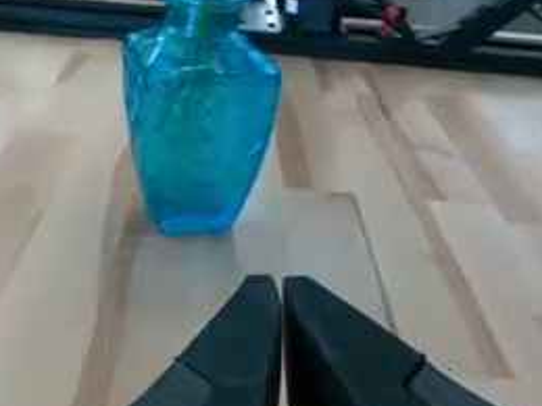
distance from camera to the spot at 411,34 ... 68 cm
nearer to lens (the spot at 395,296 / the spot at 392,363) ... the spot at 392,363
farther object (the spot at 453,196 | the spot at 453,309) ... the spot at 453,196
